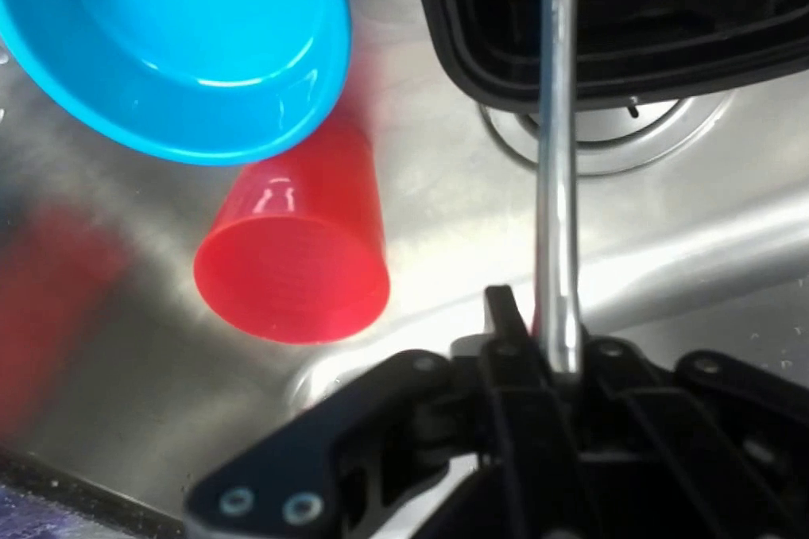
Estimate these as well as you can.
Width across the red cup at x=292, y=275, please.
Roughly 2.8 inches.

Is the drain at x=627, y=136 nearer to the camera than the red cup at x=292, y=275, or the other way round?
Going with the red cup.

How far do you reckon the red cup at x=292, y=275 is from the black container at x=690, y=31?
About 6.9 inches, straight-line.

